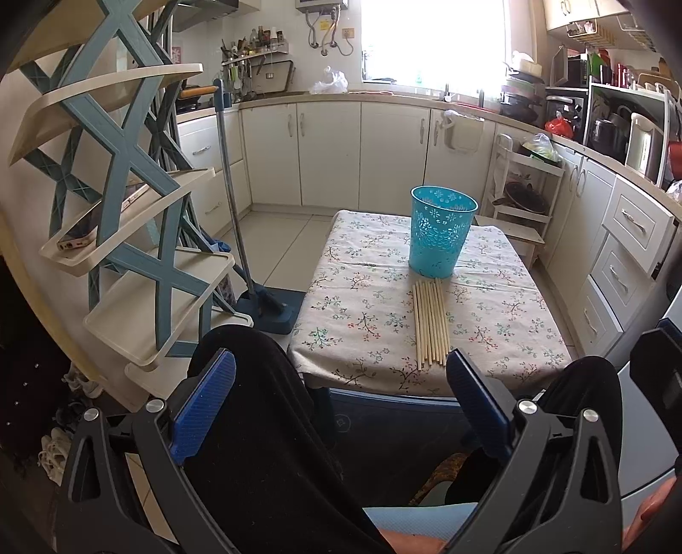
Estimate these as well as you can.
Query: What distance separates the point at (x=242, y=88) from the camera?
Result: 151.6 cm
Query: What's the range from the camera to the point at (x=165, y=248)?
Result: 27.5 cm
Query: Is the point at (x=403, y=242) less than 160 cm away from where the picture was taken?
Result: yes
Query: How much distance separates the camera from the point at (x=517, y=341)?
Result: 37.8 cm
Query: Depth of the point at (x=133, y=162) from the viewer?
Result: 19.4 cm
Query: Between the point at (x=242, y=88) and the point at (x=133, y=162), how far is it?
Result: 194.3 cm
